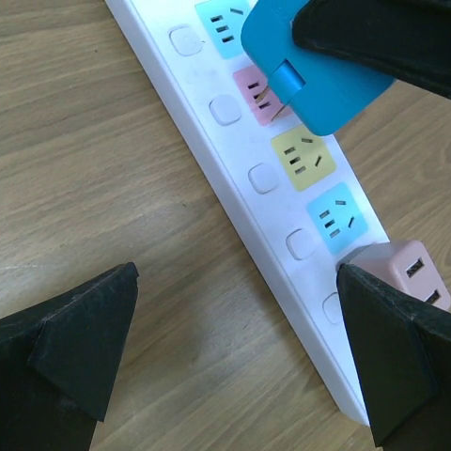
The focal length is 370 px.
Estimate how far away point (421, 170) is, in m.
0.293
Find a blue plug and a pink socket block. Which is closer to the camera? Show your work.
Blue plug: at (327, 89), depth ~ 15.8 cm
Pink socket block: at (252, 82), depth ~ 20.5 cm
Comparison: 15.8 < 20.5
Closer: blue plug
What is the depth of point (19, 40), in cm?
18.8
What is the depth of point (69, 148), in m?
0.191
